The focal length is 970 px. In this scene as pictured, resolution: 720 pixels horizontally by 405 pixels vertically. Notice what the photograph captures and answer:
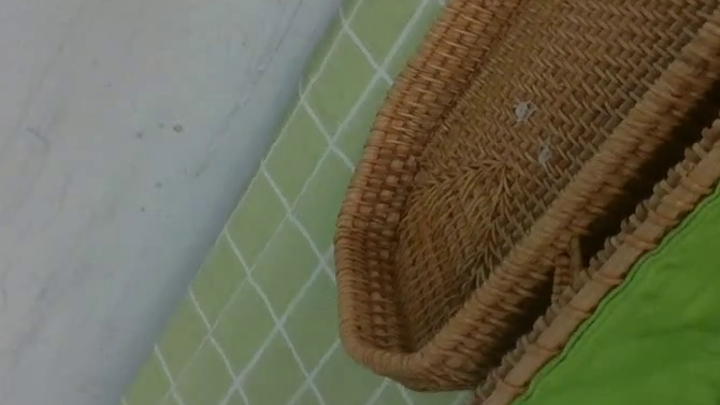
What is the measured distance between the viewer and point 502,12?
40.1cm

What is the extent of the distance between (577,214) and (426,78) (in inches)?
6.01

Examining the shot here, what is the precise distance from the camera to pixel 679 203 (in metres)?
0.220

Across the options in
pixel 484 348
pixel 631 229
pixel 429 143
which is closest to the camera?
pixel 631 229

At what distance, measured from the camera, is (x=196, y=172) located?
0.521 meters

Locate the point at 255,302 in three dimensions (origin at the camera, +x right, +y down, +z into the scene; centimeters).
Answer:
(-5.6, 5.4, 53.5)

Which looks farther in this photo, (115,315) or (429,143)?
(115,315)

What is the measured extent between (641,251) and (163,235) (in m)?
0.355

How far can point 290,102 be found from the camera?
0.519m

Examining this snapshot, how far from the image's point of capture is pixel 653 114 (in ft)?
0.853

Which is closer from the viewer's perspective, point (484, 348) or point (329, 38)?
point (484, 348)

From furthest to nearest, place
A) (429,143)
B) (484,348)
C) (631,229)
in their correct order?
1. (429,143)
2. (484,348)
3. (631,229)

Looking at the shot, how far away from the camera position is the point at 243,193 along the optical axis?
54.5cm

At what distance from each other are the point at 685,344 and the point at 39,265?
0.354 m

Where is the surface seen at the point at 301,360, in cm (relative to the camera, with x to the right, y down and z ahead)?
(-3.0, 8.1, 50.2)

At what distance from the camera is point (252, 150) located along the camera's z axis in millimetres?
527

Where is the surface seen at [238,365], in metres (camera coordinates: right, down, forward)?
(-0.066, 0.090, 0.540)

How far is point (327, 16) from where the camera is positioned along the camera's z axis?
496 mm

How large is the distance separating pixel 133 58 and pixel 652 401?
0.968ft

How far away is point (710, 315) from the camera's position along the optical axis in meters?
0.252

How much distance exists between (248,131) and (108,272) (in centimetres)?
10.7

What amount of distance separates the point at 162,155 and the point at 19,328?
0.397 ft

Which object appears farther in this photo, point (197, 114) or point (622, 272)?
point (197, 114)
